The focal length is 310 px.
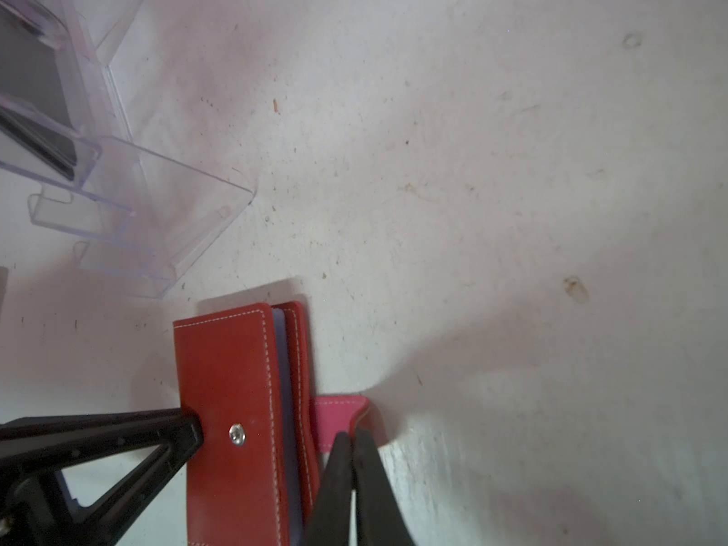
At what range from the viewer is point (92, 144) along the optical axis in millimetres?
99

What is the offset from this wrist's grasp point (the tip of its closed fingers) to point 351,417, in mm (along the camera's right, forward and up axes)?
(0, 32, -6)

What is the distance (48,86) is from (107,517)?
16.1 cm

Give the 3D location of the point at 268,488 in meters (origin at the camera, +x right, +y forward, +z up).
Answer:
(-0.039, 0.123, -0.082)

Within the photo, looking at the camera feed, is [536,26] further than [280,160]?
No

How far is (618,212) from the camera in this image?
0.094 metres

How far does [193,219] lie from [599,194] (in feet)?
0.633

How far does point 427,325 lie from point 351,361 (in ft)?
0.119

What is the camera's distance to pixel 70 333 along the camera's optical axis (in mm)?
246

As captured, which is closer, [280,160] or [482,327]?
[482,327]

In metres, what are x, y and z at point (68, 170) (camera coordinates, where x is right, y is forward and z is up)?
(-0.105, 0.103, 0.034)

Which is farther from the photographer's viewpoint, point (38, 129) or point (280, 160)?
point (280, 160)

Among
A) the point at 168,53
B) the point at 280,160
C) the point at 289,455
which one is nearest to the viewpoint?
the point at 289,455

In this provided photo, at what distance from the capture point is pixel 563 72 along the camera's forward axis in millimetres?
101

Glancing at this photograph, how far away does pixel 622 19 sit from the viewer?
0.313ft

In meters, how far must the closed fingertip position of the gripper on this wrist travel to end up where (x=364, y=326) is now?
0.045

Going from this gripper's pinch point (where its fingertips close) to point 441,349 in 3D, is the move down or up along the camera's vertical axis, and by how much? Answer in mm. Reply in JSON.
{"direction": "up", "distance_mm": 24}

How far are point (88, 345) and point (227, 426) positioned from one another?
181 millimetres

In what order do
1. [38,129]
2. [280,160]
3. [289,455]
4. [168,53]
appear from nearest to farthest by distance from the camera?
[38,129]
[289,455]
[280,160]
[168,53]

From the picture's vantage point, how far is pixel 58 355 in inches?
9.94

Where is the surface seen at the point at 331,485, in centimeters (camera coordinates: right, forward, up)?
(-0.8, 7.0, -4.6)

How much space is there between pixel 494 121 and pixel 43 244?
396mm

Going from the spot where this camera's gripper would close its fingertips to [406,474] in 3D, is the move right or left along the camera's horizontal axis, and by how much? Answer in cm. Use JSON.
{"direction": "right", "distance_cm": 2.2}

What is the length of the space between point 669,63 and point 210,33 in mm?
216

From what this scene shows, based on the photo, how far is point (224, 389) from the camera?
0.455 ft

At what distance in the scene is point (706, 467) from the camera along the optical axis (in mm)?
84

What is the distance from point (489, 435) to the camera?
0.346 feet
